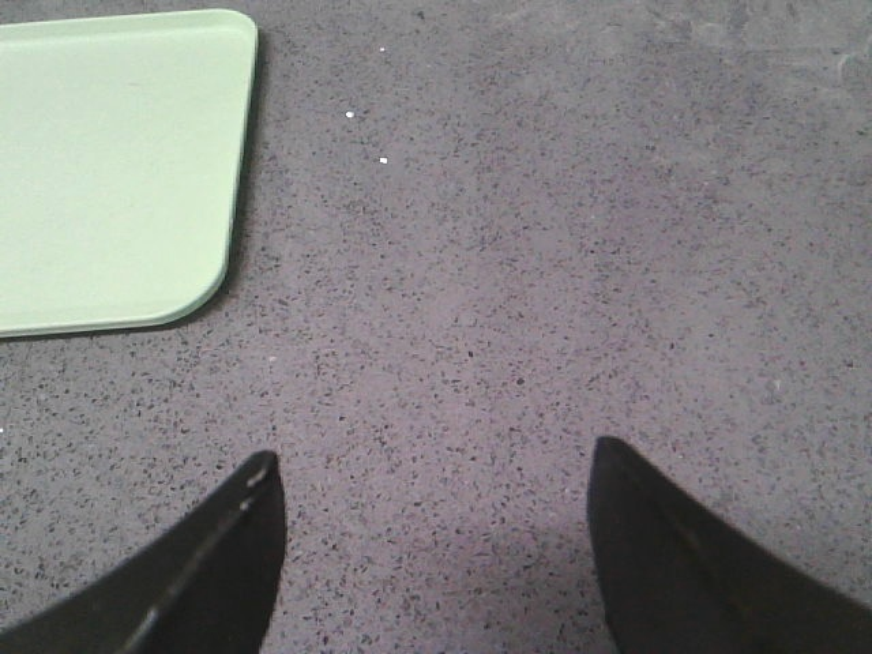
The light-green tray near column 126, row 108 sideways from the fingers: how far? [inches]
Around 7.9in left.
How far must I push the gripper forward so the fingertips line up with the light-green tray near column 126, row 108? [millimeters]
I'd say 350mm.
